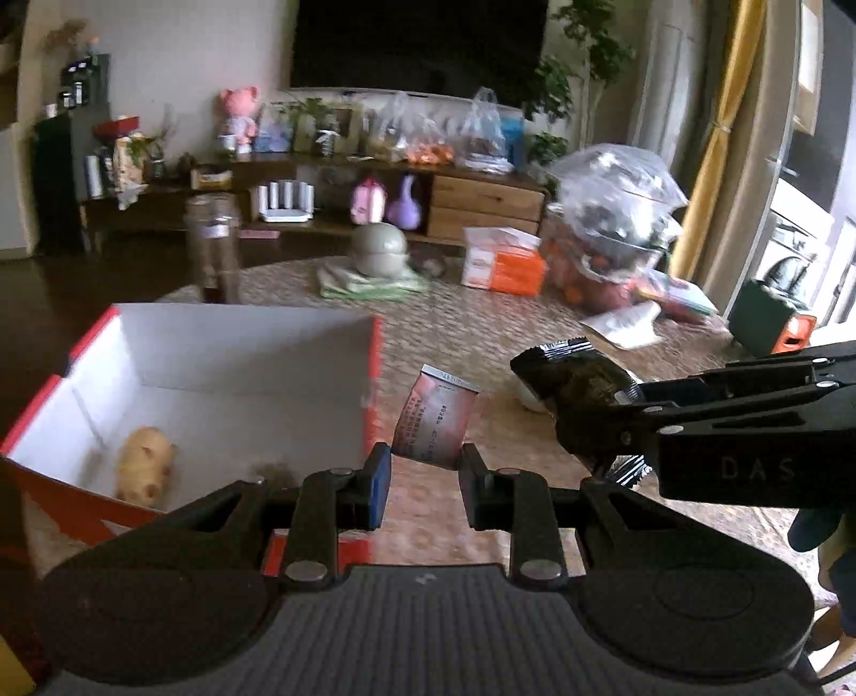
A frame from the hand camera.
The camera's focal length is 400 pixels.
### If a visual-servo error is the potato's pixel position minus the pink sachet @ 435,419's, does the x part of that error point right or left?
left

### Suppose a depth-based mist overlay is applied to the picture. Which of the jar or the black packet @ 575,386 would be hidden less by the mist?
the black packet

### If a text caption were centered exactly between the pink sachet @ 435,419 and the jar, on which side of the caption would the pink sachet @ 435,419 be: right or left?
right

### The potato would end up on which side, left or right, if the picture were turned through 360°?
left

### Taking the top-left corner as the origin, which would have the minimum y pixel coordinate, the pink sachet @ 435,419 or the jar?
the jar

